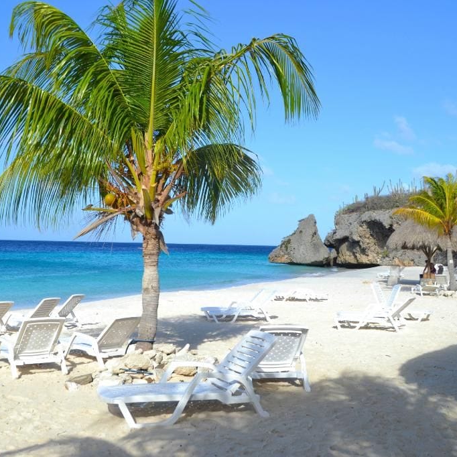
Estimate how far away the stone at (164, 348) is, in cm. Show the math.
Endpoints: (153, 348), (176, 348)
Actual span ~ 30.6 cm
Span in the image = 176 - 153 = 23 px
Focal length ~ 540 px
Distance = focal length * actual span / span in the image = 540 * 30.6 / 23 = 718.4 cm
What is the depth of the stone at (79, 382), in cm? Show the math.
Endpoints: (64, 385), (93, 377)
Actual span ~ 34.1 cm
Span in the image = sqrt((93 - 64)**2 + (385 - 377)**2) = 30 px
Distance = focal length * actual span / span in the image = 540 * 34.1 / 30 = 613.8 cm
